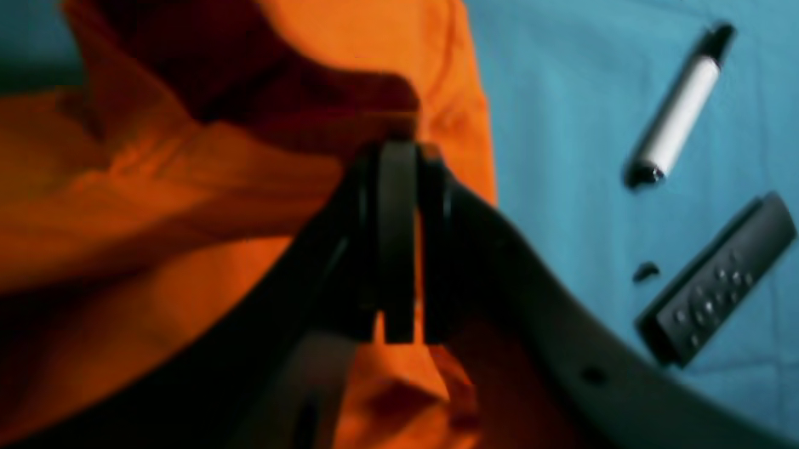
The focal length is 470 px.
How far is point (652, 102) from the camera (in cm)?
31.3
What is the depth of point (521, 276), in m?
0.07
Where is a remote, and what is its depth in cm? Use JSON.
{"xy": [699, 299], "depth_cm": 29.0}
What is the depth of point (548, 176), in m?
0.27
